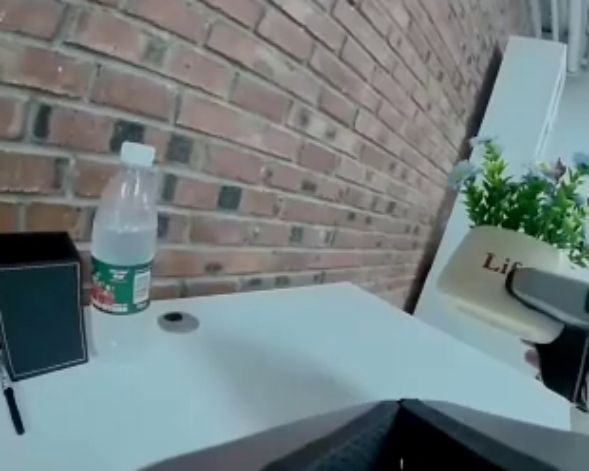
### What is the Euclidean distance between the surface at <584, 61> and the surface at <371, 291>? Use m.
roughly 2.421 m

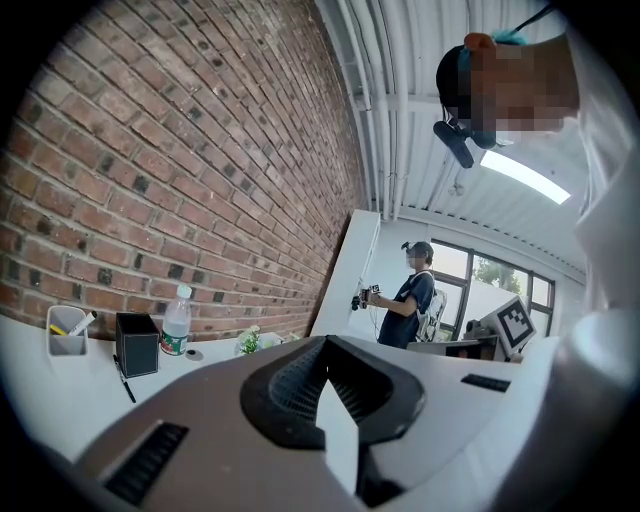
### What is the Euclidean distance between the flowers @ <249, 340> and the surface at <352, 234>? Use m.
roughly 1.224 m

